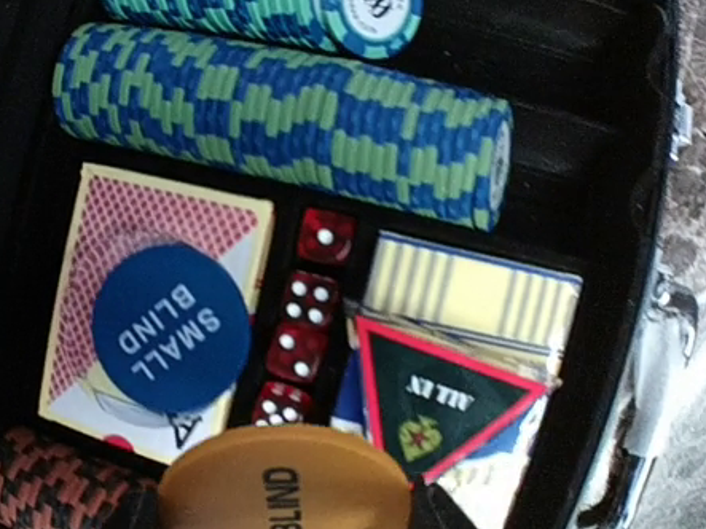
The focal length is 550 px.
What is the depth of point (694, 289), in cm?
16.4
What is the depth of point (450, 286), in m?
0.154
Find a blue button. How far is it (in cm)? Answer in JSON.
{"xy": [171, 327], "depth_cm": 15.2}
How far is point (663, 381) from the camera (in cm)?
15.3
